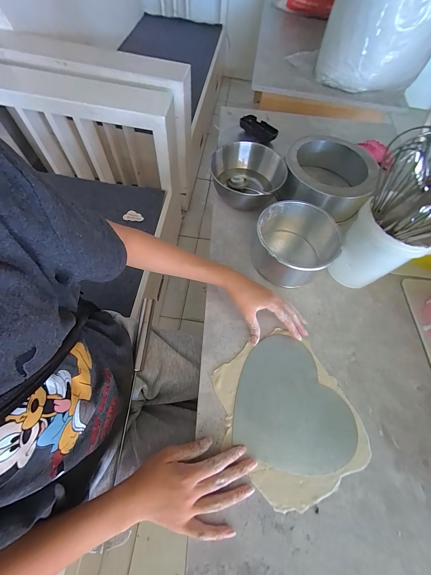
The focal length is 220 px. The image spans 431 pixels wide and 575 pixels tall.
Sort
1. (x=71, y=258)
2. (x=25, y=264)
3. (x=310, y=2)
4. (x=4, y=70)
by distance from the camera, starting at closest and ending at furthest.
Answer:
(x=25, y=264), (x=71, y=258), (x=4, y=70), (x=310, y=2)

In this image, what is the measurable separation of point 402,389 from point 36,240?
0.518 metres

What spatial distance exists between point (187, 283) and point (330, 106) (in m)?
0.865

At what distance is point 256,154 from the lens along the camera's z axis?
516mm

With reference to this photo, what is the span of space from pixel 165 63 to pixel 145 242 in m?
0.723

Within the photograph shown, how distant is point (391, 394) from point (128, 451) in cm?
42.3

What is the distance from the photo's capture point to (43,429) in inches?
7.85

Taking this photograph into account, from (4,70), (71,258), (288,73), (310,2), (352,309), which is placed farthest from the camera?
(310,2)

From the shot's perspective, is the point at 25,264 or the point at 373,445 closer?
the point at 25,264

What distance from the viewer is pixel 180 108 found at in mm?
703

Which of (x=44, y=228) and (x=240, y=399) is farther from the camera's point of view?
(x=240, y=399)

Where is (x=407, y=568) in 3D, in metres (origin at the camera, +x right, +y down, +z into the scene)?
(0.232, 0.339, 0.270)

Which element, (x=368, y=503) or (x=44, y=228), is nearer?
(x=44, y=228)

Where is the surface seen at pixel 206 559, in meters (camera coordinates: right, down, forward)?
(-0.010, 0.320, 0.263)

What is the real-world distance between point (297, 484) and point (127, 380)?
28.0cm

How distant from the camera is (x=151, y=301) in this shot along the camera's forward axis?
441 millimetres

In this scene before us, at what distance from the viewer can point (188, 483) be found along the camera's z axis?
0.271 m

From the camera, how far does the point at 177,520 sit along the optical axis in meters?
0.266

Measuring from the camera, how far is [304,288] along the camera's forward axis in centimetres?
42.8

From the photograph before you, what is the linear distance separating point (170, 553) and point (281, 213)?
0.903 meters

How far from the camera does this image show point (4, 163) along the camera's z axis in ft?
0.533

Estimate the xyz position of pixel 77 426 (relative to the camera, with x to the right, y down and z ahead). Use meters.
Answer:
(-0.153, 0.154, 0.248)

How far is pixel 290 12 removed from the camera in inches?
46.40
